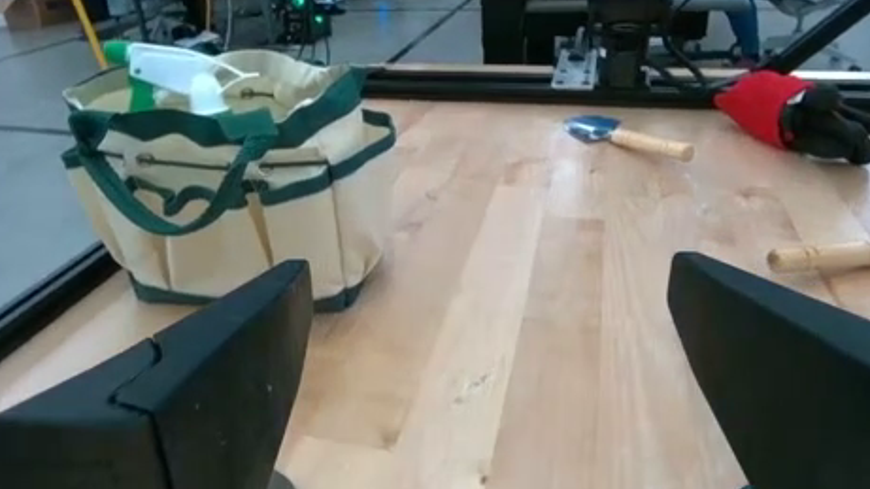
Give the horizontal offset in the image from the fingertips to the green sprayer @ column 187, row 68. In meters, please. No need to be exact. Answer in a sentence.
The horizontal offset in the image from the tool tip to the green sprayer @ column 187, row 68 is 0.15 meters to the left.
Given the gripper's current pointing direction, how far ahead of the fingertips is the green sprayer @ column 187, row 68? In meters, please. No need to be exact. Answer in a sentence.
Ignoring sideways offset, the green sprayer @ column 187, row 68 is ahead of the fingertips along the gripper's pointing direction by 0.26 meters.
